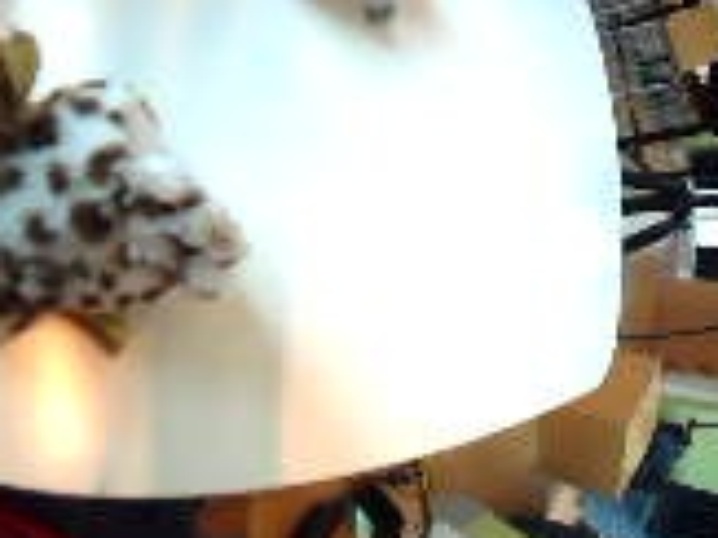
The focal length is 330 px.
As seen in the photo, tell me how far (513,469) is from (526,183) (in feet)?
4.362

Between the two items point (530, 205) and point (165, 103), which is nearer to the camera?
point (165, 103)

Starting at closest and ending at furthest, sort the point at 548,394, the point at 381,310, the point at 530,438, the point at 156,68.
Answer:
the point at 156,68
the point at 381,310
the point at 548,394
the point at 530,438

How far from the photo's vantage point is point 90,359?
15.1 centimetres

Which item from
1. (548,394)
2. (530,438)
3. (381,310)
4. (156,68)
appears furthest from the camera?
(530,438)

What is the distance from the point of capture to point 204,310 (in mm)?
178

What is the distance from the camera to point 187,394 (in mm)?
174

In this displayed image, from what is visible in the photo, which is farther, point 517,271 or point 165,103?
point 517,271

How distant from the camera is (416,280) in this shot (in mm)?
239

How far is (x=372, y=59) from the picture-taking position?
0.219 m

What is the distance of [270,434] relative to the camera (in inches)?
7.73

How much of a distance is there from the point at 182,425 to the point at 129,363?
0.050 m

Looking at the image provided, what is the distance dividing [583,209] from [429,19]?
266 millimetres

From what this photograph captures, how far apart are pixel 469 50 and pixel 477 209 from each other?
0.492 ft

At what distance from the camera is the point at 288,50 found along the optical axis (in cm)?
19.1

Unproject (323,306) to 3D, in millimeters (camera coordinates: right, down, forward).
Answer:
(-22, 24, 209)

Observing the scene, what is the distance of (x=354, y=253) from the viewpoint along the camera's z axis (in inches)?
8.48

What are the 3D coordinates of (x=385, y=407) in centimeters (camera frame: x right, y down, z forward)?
(2.1, 10.2, 23.3)

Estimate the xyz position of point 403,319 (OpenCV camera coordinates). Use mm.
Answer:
(32, 36, 237)

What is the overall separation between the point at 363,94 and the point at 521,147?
0.171m

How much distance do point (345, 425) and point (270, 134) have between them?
198 mm

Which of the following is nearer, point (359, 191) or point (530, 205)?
point (359, 191)

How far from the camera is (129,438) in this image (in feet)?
0.519
